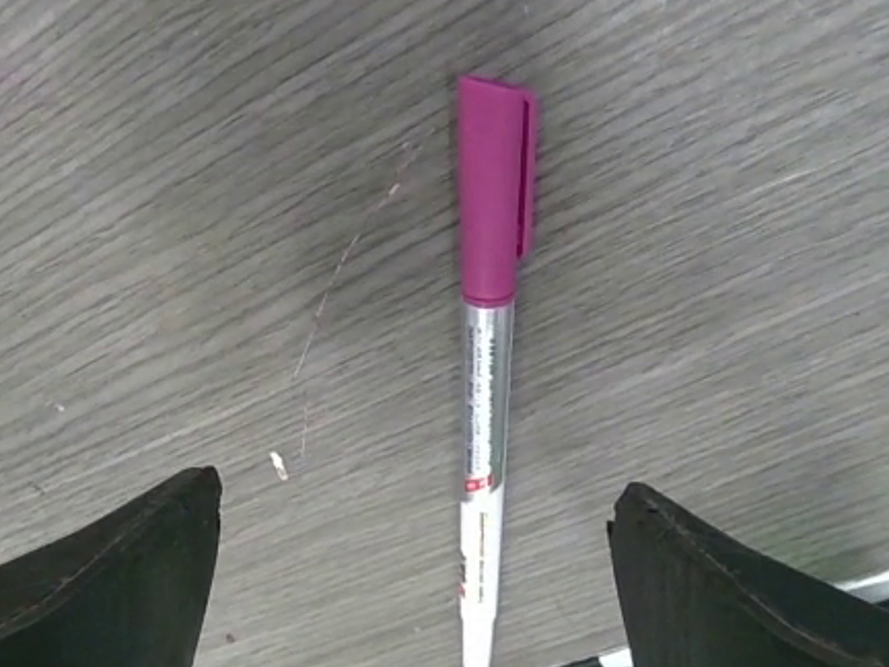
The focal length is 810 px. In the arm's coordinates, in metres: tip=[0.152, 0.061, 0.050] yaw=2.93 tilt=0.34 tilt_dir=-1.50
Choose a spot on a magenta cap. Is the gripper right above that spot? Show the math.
Magenta cap: pixel (494, 112)
Spot straight below the gripper: (433, 382)
Error right in the image ~ 0.011 m
Error up in the image ~ 0.062 m
Image right, in the arm's axes = (cos(yaw), sin(yaw)) = (cos(2.93), sin(2.93)) = (-0.978, 0.210)
Image up, in the arm's axes = (-sin(yaw), cos(yaw)) = (-0.210, -0.978)
Move = error right * image right + error up * image up = 0.011 * (-0.978, 0.210) + 0.062 * (-0.210, -0.978) = (-0.024, -0.058) m
Goal = tip + move = (0.152, 0.061) + (-0.024, -0.058) = (0.128, 0.003) m
Distance to move = sqrt((-0.024)**2 + (-0.058)**2) = 0.063 m
Lined up (within 0.02 m)? 0.063 >= 0.02, so no
